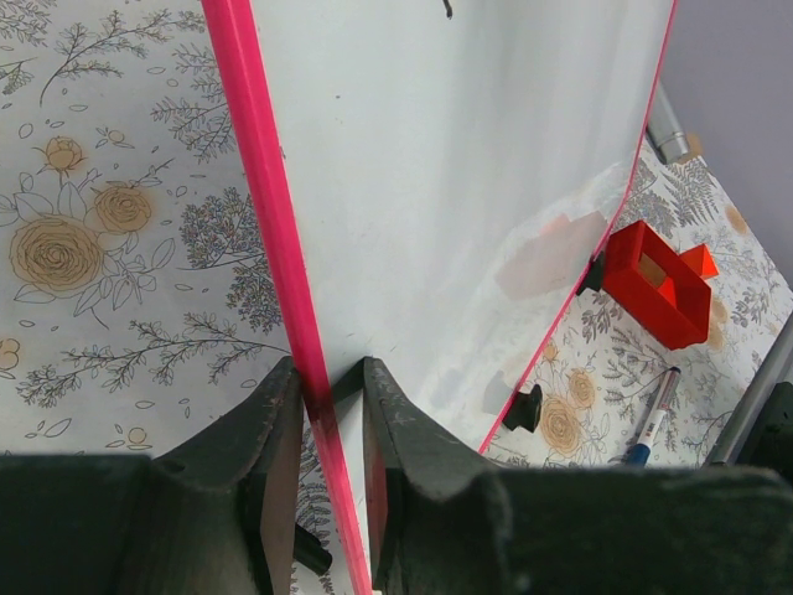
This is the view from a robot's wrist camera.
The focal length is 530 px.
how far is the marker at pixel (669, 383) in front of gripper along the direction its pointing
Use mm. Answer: 151 mm along the approach axis.
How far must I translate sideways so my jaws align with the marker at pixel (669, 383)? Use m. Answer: 0.279 m to the right to line up with the marker at pixel (669, 383).
